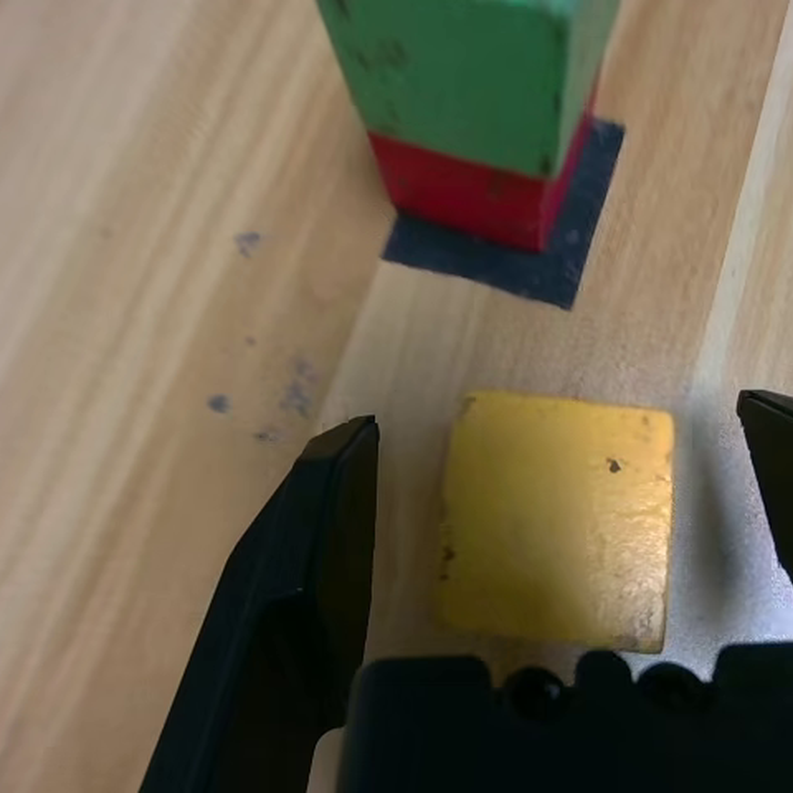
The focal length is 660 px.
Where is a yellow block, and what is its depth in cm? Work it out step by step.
Pixel: (557, 522)
Edges: (545, 644), (569, 399)
Span in pixels = √((569 − 545)² + (644 − 399)²) = 246 px
True span ≈ 3.9 cm
Depth = focal length × true span ÷ span in pixels = 660 × 3.9 ÷ 246 = 10.5 cm
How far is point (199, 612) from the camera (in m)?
0.140
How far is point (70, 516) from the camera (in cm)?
14.6
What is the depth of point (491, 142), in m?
0.118
